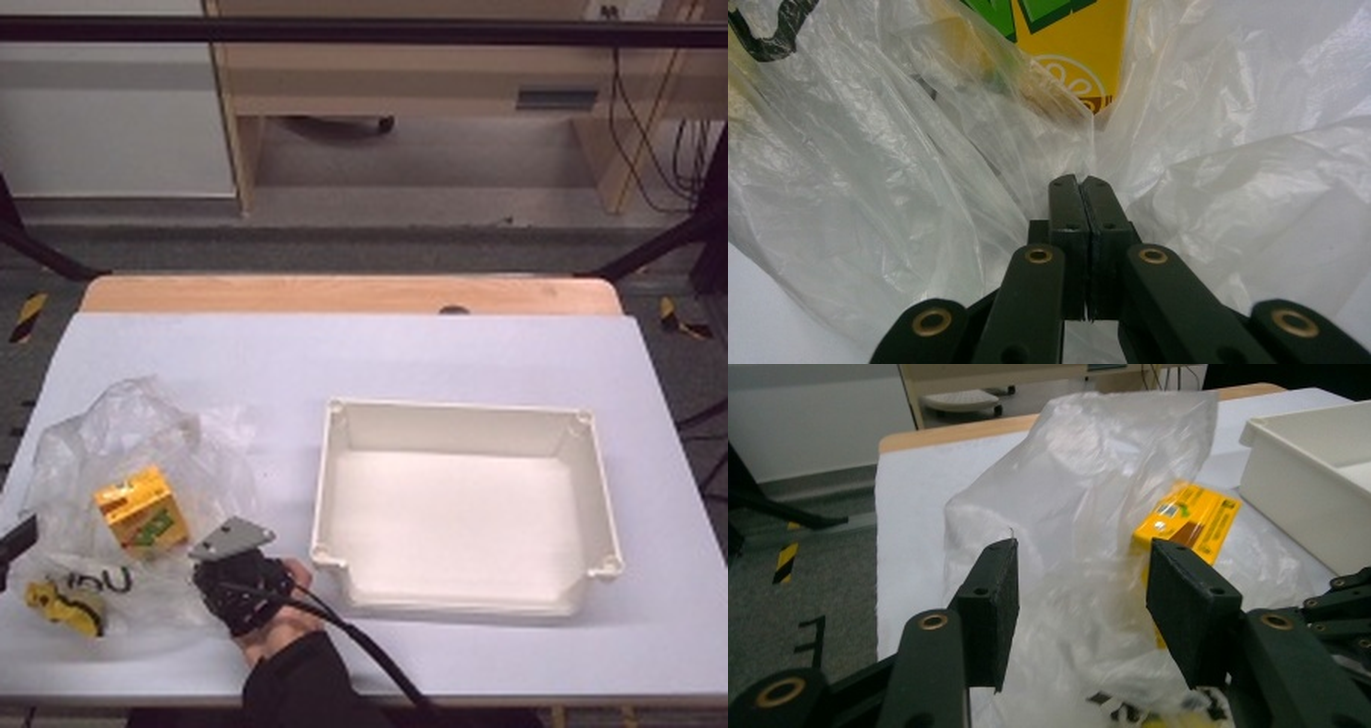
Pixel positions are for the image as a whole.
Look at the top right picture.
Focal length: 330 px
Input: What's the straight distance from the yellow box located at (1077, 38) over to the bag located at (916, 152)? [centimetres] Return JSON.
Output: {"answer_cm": 6.6}
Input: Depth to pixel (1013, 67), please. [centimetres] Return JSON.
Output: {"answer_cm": 11.5}
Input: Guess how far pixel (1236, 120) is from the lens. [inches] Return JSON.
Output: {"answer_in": 4.7}
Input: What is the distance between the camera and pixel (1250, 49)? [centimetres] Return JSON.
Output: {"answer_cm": 13.3}
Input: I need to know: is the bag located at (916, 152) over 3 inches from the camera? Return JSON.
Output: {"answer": true}
